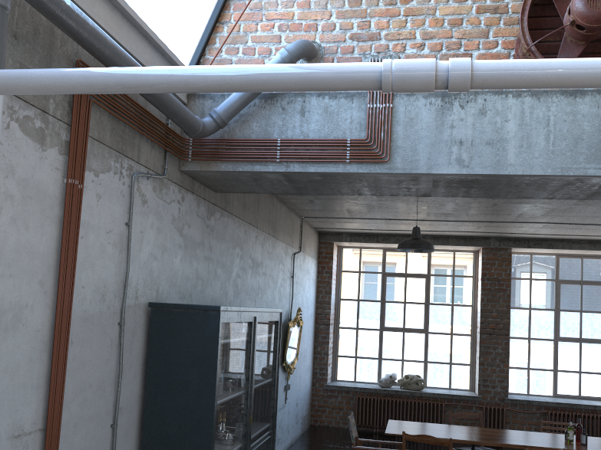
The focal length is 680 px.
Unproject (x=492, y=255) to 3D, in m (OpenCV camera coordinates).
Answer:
(3.73, 0.60, 13.36)

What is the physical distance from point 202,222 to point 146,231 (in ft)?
4.41

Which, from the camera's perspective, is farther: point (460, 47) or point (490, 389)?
point (490, 389)

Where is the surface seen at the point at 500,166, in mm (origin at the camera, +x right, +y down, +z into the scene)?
(1546, -449, 5324)

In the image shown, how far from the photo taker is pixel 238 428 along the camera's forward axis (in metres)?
5.74

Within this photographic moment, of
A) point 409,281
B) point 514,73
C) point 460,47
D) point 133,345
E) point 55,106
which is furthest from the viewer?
point 409,281

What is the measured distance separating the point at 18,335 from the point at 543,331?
1218 centimetres

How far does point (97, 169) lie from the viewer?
432cm

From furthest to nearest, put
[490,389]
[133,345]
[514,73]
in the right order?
1. [490,389]
2. [133,345]
3. [514,73]

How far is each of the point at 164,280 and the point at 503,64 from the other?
3853 mm

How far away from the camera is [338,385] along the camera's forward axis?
13.4 metres

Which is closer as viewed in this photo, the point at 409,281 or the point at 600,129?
the point at 600,129

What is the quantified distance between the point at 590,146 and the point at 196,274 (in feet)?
11.5

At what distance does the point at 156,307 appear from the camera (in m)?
5.08

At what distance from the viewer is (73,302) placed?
4.05 metres

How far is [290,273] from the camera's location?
10.9 meters

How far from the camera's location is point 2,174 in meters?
3.33

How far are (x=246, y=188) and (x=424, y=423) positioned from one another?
4353mm

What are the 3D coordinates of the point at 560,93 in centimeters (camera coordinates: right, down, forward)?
(199, -100, 532)

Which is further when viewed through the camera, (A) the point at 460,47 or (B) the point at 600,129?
(A) the point at 460,47

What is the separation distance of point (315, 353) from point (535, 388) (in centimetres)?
445

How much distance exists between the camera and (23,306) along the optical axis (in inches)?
139

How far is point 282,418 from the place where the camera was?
10657 millimetres
